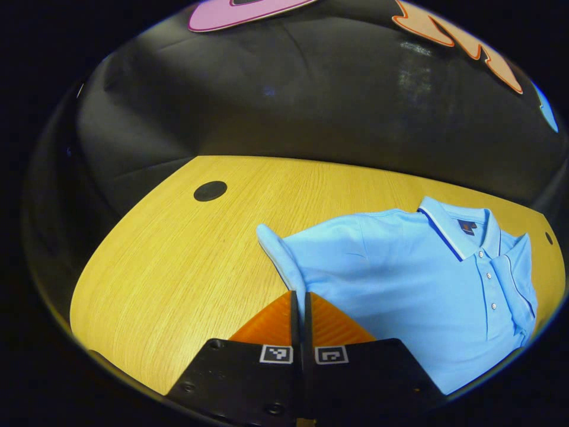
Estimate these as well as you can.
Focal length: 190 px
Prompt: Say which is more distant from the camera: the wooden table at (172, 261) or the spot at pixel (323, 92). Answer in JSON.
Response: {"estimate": "spot at pixel (323, 92)"}

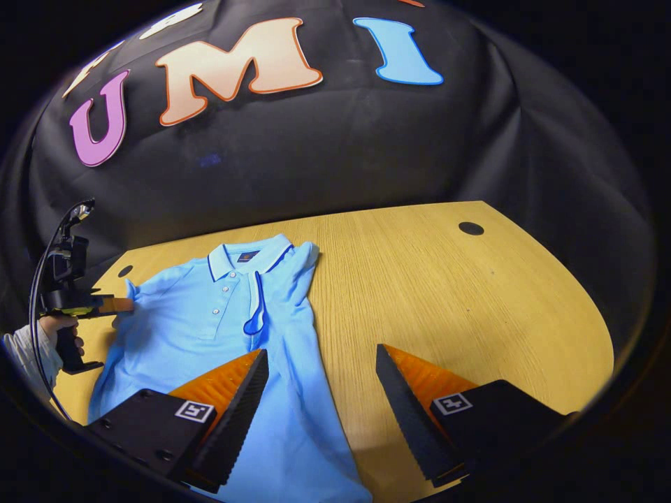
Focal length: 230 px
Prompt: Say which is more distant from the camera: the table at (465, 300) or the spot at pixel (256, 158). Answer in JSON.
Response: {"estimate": "spot at pixel (256, 158)"}

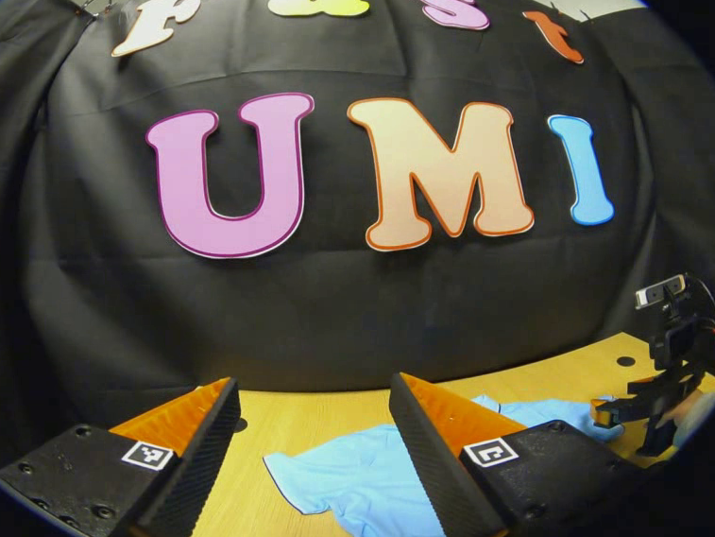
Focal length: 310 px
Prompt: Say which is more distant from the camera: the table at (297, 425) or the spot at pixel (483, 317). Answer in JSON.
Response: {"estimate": "spot at pixel (483, 317)"}

